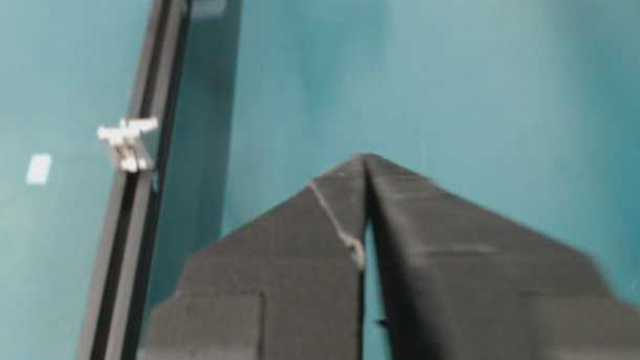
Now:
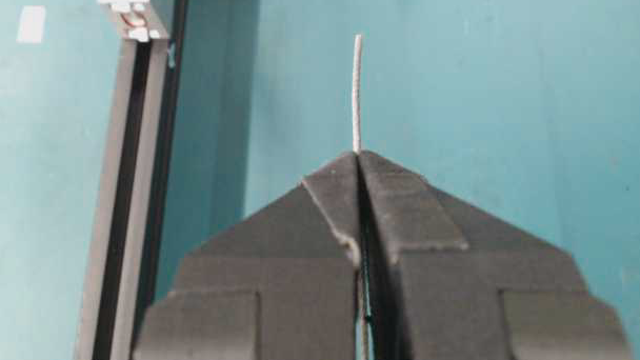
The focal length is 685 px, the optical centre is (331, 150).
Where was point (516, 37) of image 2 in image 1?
[440, 162]
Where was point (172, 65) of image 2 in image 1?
[155, 189]
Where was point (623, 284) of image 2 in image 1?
hidden
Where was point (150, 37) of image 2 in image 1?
[138, 167]
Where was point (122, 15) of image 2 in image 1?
[117, 147]
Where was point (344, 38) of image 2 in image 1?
[300, 169]
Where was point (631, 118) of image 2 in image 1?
[538, 221]
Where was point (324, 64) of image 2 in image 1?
[283, 190]
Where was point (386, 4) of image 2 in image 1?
[334, 142]
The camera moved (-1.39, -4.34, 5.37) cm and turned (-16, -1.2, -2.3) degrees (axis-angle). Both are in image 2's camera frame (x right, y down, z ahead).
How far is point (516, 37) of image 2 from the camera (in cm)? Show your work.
In image 1: (440, 162)
Lens distortion: small
With the camera's turn undone = (440, 162) rotated by (16, 1.2, 2.3) degrees = (462, -29)
Shift in y = -29 − 37 = -66 px
Pixels from centre = -29 − 150 = -179 px
Depth = (focal length × move down − pixels from centre × move ahead) ÷ shift = (685 × (-4.34) − (-179) × 5.37) ÷ (-66) = (-2972.9 − (-961.23)) ÷ (-66) = -2011.67 ÷ (-66) = 30.5 cm
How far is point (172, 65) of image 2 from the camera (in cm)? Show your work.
In image 1: (155, 189)
Lens distortion: small
With the camera's turn undone = (155, 189) rotated by (16, 1.2, 2.3) degrees = (169, -12)
Shift in y = -12 − 65 = -77 px
Pixels from centre = -12 − 150 = -162 px
Depth = (focal length × move down − pixels from centre × move ahead) ÷ shift = (685 × (-4.34) − (-162) × 5.37) ÷ (-77) = (-2972.9 − (-869.94)) ÷ (-77) = -2102.96 ÷ (-77) = 27.3 cm
